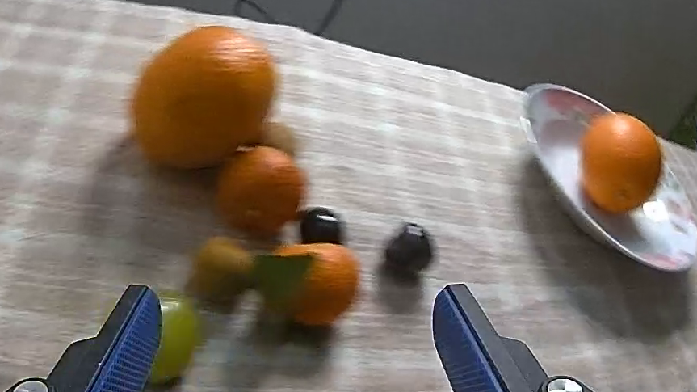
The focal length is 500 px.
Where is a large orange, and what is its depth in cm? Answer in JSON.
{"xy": [201, 102], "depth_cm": 20.1}
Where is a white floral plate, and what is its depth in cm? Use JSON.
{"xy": [659, 237], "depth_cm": 29.4}
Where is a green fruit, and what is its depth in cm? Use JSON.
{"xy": [178, 339], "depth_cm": 15.9}
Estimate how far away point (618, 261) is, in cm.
28.5
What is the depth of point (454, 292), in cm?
11.0
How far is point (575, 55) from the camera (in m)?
0.716
